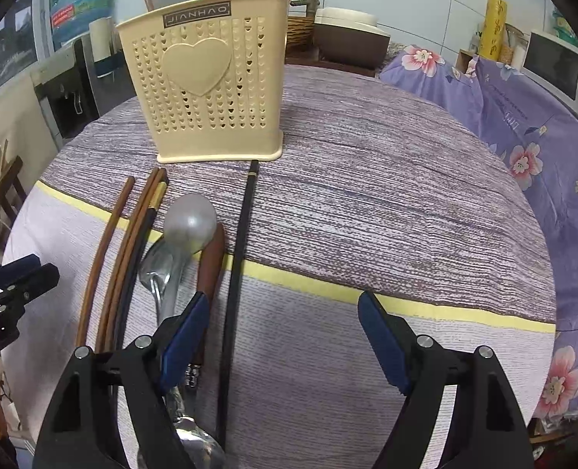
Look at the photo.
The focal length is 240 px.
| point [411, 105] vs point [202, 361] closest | point [202, 361] |
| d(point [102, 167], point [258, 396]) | 29.4 cm |
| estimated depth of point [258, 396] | 10.1 cm |
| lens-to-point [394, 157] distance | 22.8 cm |
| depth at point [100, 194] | 18.6 cm |
